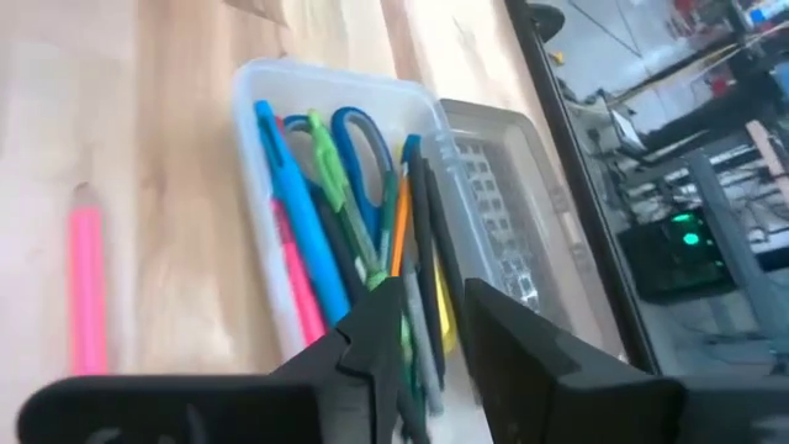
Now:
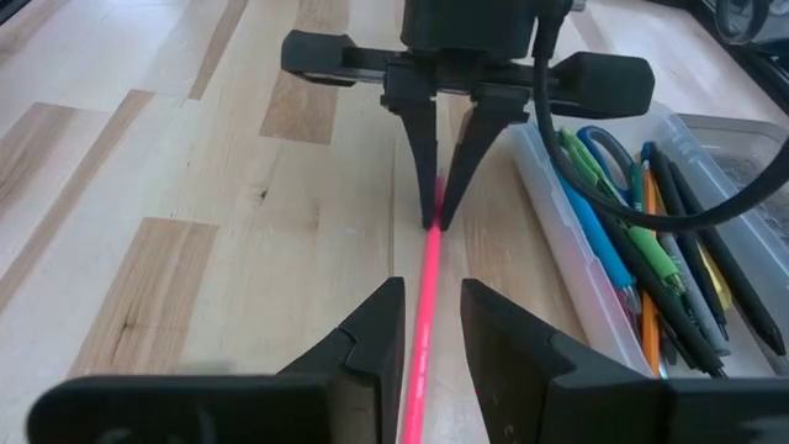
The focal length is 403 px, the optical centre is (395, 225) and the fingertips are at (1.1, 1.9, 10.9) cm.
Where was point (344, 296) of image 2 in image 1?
out of view
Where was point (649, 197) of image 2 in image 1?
[399, 222]
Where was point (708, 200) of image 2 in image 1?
[458, 235]
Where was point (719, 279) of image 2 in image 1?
[449, 315]
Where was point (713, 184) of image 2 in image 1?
[466, 214]
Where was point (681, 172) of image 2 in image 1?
[437, 185]
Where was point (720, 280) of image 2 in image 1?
[450, 316]
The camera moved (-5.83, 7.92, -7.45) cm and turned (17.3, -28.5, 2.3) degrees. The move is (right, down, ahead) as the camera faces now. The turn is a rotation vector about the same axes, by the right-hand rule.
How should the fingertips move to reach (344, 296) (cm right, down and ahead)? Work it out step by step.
Match in image 1: out of view, so can't triangulate
Estimated depth ≈ 20.5 cm
Right of the camera = (x - centre x) · depth / focal length = (344 - 395) · 20.5 / 403 = -2.6 cm
Down from the camera = (y - centre y) · depth / focal length = (296 - 225) · 20.5 / 403 = 3.6 cm
Offset = (right, down, depth) - fingertips = (-2.6, 3.6, 20.5) - (1.1, 1.9, 10.9) = (-3.7, 1.7, 9.6) cm
Between the fingers? no
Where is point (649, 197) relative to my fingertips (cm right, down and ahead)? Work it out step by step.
Match in image 1: (399, 222)
Lens distortion: small
Without the rotation = (399, 222) rotated by (-17.3, 28.5, -2.3) degrees = (629, 354)
Disparity in y = 354 - 197 = 157 px
Pixels from centre = 354 - 225 = 129 px
Depth = (focal length · move down - pixels from centre · move ahead) / disparity = (403 · 7.92 - 129 · (-7.45)) / 157 = (3191.76 - (-961.05)) / 157 = 4152.81 / 157 = 26.5 cm
Right of the camera ≈ 16.9 cm
Down from the camera ≈ -1.8 cm
Offset = (right, down, depth) - fingertips = (16.9, -1.8, 26.5) - (1.1, 1.9, 10.9) = (15.8, -3.7, 15.6) cm
Between the fingers? no
